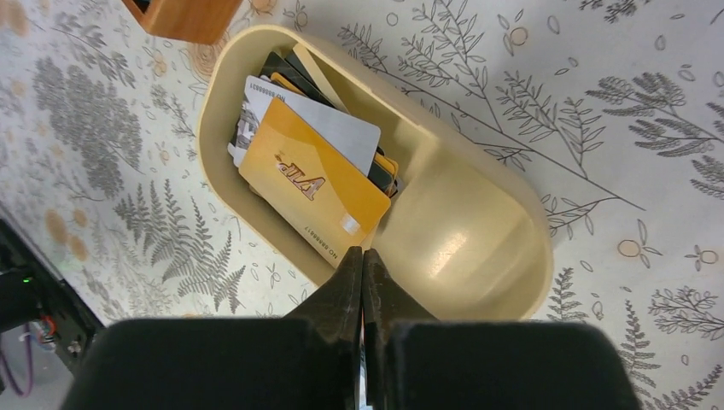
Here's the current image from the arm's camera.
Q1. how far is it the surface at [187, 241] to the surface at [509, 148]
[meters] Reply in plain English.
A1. The surface at [187, 241] and the surface at [509, 148] sit about 0.254 meters from each other.

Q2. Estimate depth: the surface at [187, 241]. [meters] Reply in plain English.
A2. Relative to the camera, the surface at [187, 241] sits at a depth of 0.300 meters.

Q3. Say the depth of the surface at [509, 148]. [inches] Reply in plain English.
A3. From the lens, the surface at [509, 148] is about 6.9 inches away.

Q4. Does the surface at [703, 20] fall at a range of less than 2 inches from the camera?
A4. No

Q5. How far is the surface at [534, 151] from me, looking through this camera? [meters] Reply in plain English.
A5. The estimated depth of the surface at [534, 151] from the camera is 0.172 meters.

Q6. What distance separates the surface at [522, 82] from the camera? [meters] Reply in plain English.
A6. The surface at [522, 82] sits 0.167 meters from the camera.

